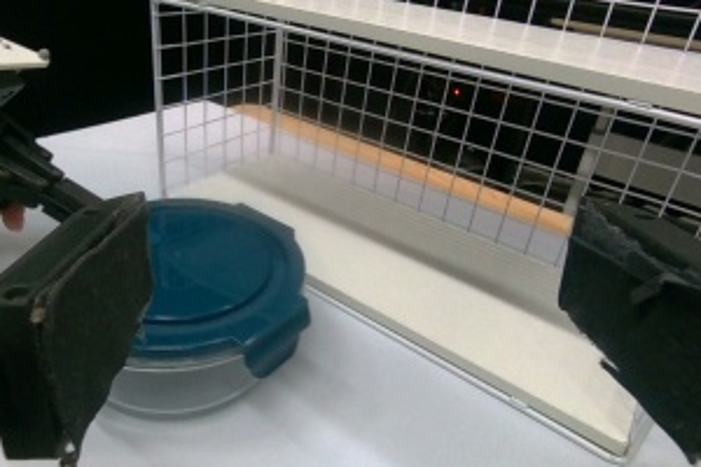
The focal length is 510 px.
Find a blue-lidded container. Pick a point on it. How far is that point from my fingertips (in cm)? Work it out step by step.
Where the fingertips would meet: at (345, 227), depth ≈ 11.2 cm
Blue-lidded container: at (225, 321), depth ≈ 26.0 cm
Ahead = object depth - fingertip depth = 26.0 - 11.2 = 14.8 cm
Right of the fingertips ≈ -5.0 cm
Down from the fingertips ≈ 5.6 cm
Total distance = sqrt(ahead^2 + right^2 + down^2) = sqrt(14.8^2 + (-5.0)^2 + 5.6^2) = 16.6 cm
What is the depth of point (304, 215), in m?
0.460
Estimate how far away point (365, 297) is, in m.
0.364
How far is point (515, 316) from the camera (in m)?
0.360
